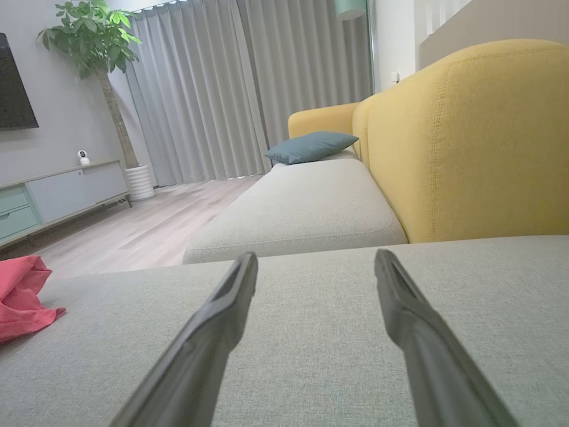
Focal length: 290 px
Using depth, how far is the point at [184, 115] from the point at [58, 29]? 1.41 m.
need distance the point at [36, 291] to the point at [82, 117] 3.39 m.
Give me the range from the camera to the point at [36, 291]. 0.48 m.
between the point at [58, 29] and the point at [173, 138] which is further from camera The point at [173, 138].
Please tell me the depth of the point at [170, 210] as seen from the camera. 2.76 m.
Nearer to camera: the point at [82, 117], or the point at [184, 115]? The point at [82, 117].
